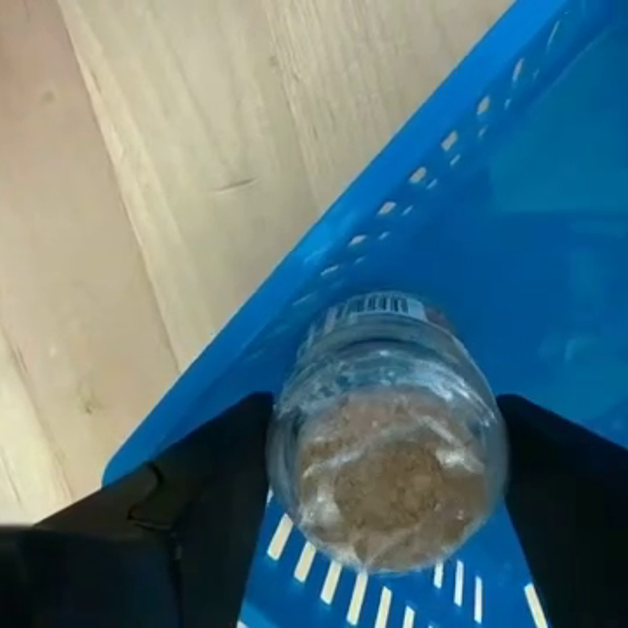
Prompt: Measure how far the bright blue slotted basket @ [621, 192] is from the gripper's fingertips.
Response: 7.2 centimetres.

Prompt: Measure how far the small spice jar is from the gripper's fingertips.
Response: 2.9 centimetres.

